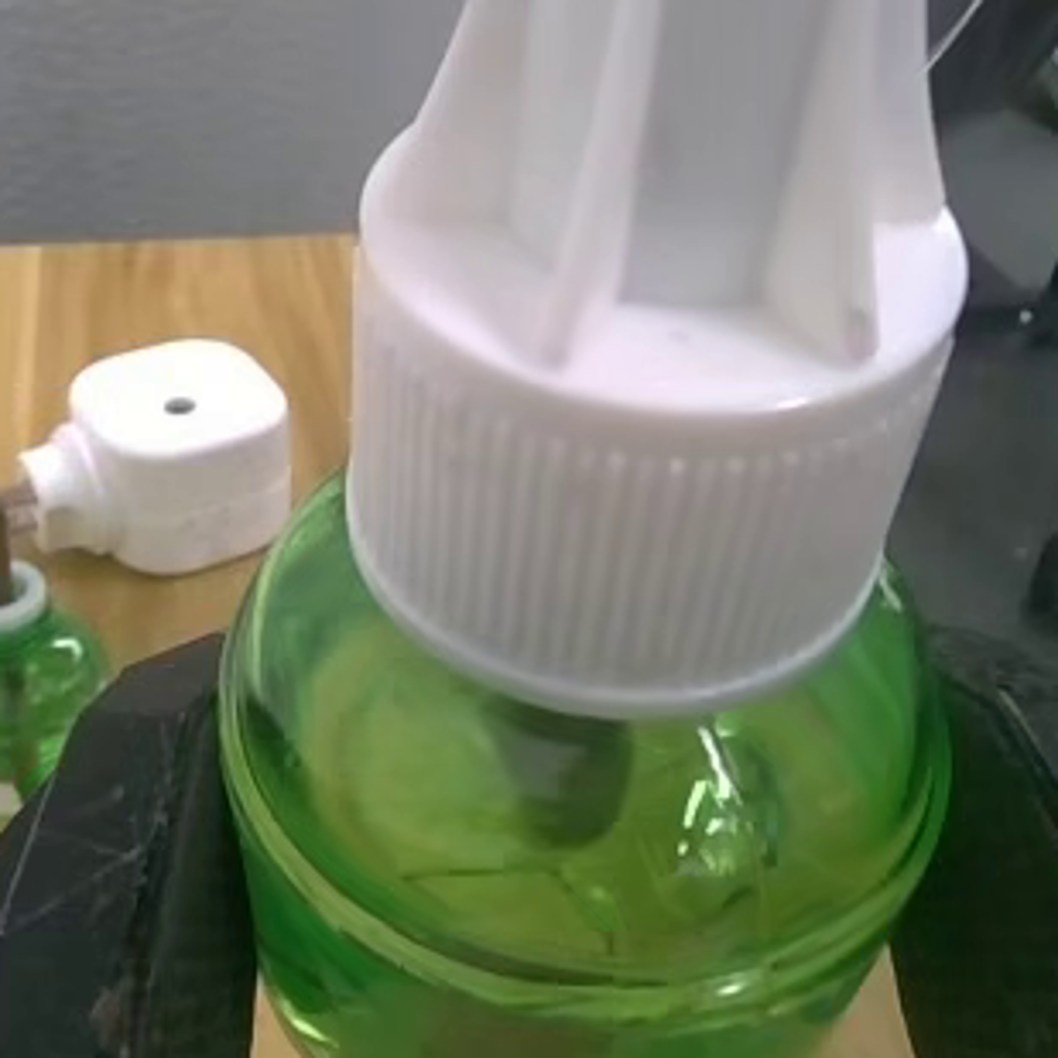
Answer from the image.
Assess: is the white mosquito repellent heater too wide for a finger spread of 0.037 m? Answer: yes
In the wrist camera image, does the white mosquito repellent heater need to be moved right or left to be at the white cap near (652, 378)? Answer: right
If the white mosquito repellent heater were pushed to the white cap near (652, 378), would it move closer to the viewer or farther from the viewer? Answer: closer
